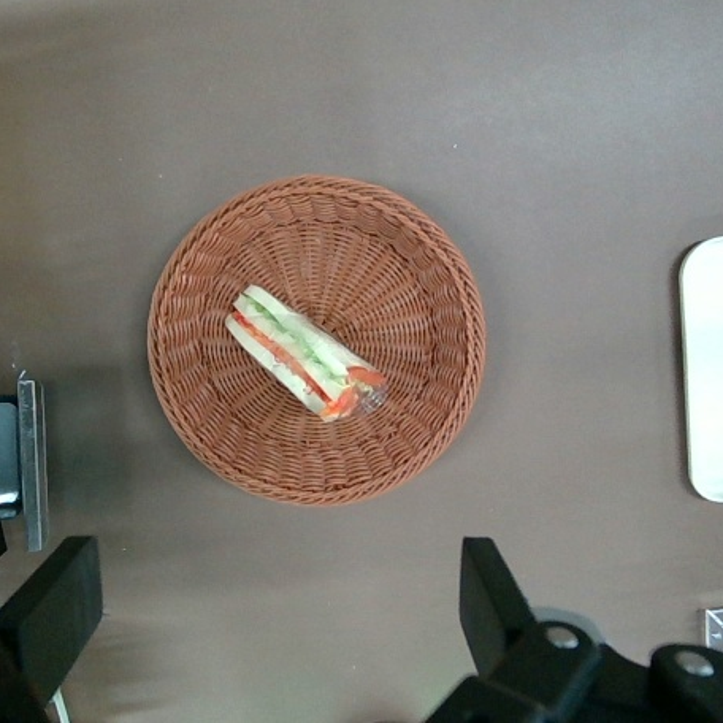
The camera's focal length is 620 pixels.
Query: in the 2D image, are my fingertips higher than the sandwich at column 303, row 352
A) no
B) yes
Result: A
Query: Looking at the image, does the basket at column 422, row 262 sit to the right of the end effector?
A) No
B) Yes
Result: B
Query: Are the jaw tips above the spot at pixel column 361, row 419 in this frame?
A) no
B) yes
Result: A
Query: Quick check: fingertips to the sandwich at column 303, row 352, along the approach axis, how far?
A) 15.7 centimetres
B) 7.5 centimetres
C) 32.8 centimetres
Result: C
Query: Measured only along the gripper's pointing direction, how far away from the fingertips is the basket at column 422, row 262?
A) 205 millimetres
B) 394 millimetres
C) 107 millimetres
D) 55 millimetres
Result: B
